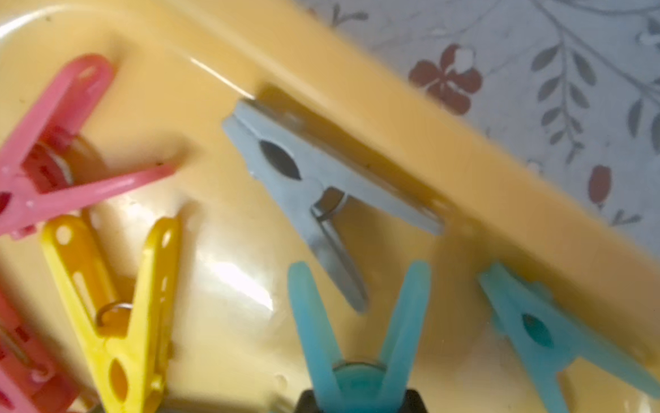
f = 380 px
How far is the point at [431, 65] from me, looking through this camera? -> 9.3 cm
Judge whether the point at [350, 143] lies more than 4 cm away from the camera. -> yep
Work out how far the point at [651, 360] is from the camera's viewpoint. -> 10.3 cm
